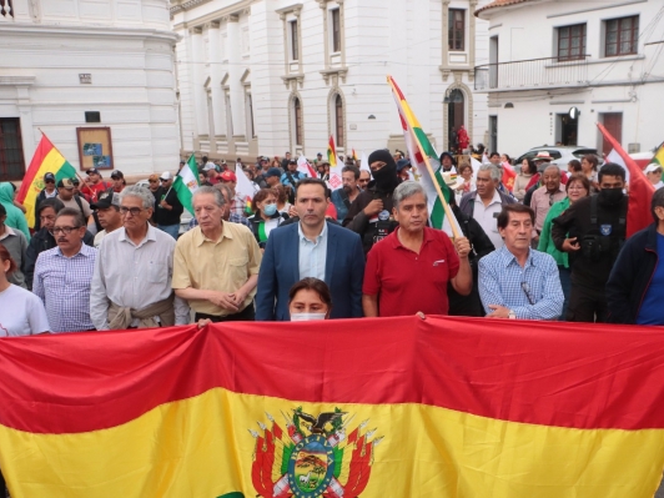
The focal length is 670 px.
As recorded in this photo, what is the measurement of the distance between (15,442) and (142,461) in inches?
25.9

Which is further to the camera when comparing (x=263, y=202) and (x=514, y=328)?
(x=263, y=202)

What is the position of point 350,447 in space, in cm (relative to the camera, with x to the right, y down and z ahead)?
(9, 101, 338)

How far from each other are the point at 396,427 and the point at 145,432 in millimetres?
1297

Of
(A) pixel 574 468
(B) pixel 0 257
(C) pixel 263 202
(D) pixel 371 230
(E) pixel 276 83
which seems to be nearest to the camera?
(A) pixel 574 468

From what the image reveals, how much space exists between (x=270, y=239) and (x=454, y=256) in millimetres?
1268

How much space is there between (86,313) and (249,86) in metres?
38.5

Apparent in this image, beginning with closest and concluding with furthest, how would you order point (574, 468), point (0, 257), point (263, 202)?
point (574, 468), point (0, 257), point (263, 202)

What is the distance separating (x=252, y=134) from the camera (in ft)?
138

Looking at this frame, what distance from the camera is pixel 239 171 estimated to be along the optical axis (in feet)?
37.7

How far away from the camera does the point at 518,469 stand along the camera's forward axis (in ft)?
10.6

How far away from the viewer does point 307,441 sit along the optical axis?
3.42 m

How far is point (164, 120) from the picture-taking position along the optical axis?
63.2ft

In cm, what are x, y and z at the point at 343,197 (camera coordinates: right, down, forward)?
(16, -70, 915)

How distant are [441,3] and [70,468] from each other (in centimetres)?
3267

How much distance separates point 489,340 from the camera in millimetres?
3360

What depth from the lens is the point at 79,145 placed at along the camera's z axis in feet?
59.1

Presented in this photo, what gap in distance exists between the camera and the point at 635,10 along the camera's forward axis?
79.6ft

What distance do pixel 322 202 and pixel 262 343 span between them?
52.4 inches

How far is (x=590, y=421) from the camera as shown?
321 cm

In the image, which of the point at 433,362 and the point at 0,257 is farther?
the point at 0,257

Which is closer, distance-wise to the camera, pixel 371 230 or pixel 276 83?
pixel 371 230

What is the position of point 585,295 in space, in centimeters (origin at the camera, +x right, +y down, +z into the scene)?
(219, 40, 567)
